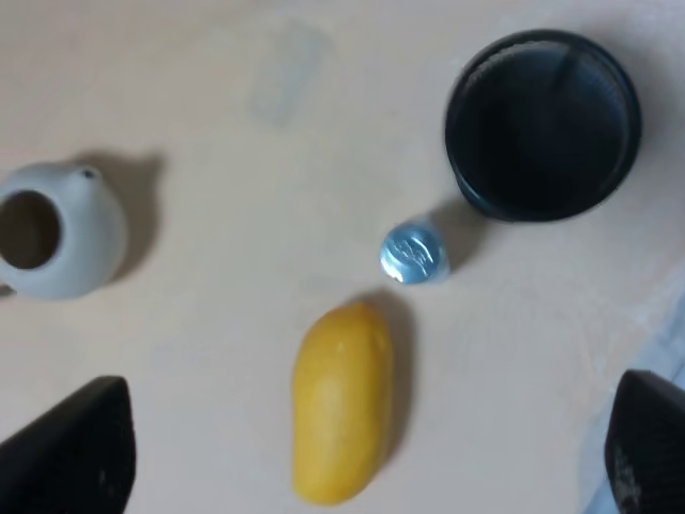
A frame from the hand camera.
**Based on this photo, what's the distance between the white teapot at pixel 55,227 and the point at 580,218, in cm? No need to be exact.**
32cm

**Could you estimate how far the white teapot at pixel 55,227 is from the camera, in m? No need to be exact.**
0.41m

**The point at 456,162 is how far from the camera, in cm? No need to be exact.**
35cm

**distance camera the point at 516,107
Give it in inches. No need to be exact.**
14in

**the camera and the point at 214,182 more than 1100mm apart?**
Nope

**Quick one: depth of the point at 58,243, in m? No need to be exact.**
0.41m

